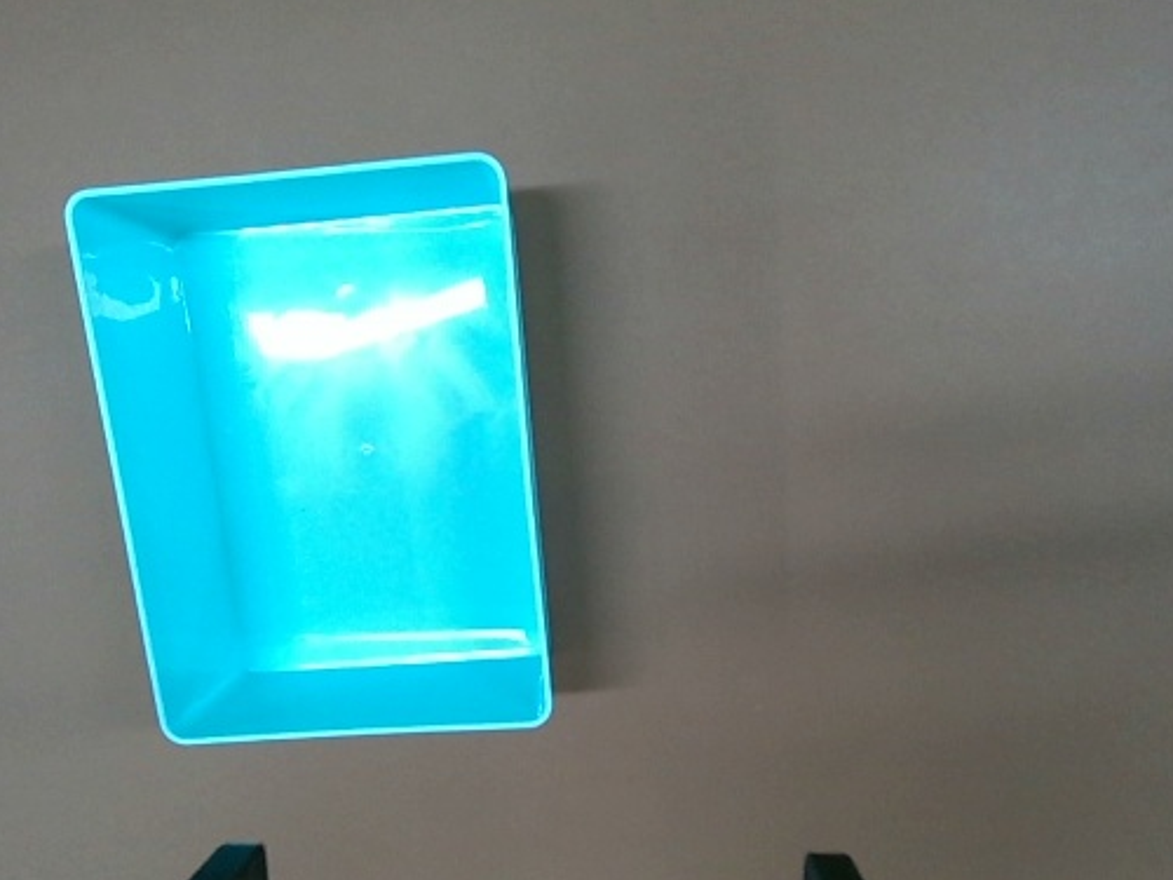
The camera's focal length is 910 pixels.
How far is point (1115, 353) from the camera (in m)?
0.577
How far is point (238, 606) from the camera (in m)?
0.639
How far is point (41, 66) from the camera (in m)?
0.561
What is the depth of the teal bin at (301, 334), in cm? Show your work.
Physical size ≈ 25.1 cm
Opposite edges: (113, 476), (529, 437)
Apparent size = sqrt((529 - 113)^2 + (476 - 437)^2) = 418 px
Distance = focal length * physical size / apparent size = 910 * 25.1 / 418 = 54.6 cm
